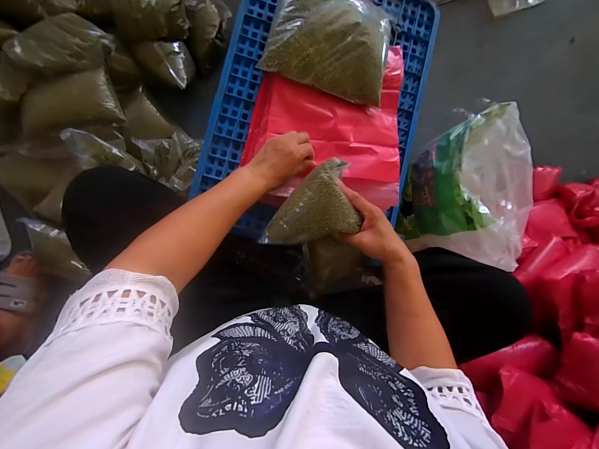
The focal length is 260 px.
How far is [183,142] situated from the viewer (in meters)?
0.642

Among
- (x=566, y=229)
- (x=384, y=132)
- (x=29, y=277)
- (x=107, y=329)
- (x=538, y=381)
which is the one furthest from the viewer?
(x=566, y=229)

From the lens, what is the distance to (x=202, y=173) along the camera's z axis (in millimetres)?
473

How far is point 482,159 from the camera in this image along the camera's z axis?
2.158 feet

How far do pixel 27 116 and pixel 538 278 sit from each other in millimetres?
1293

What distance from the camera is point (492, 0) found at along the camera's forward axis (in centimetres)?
92.5

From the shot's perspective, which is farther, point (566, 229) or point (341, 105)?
point (566, 229)

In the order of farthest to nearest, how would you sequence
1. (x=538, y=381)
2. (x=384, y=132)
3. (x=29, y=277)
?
(x=29, y=277), (x=538, y=381), (x=384, y=132)

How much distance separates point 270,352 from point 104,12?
89.9 cm

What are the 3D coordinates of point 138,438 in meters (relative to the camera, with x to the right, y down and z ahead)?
(-0.099, 0.131, 0.158)

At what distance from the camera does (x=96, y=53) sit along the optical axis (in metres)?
0.613

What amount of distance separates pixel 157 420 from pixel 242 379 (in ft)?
0.222

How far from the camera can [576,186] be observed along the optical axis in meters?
0.785

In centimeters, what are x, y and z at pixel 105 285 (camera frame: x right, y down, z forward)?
(-19.0, 6.0, 25.2)

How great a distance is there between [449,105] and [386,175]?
822 millimetres

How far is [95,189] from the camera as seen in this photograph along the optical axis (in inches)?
13.60

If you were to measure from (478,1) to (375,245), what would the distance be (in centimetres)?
106.0

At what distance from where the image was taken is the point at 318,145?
48.4 cm

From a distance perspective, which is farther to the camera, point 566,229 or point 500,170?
point 566,229

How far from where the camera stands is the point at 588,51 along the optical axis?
1126mm

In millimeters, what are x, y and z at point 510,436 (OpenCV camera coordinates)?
(441, 445, 539)

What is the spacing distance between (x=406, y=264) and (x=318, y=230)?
139 mm

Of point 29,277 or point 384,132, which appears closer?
point 384,132
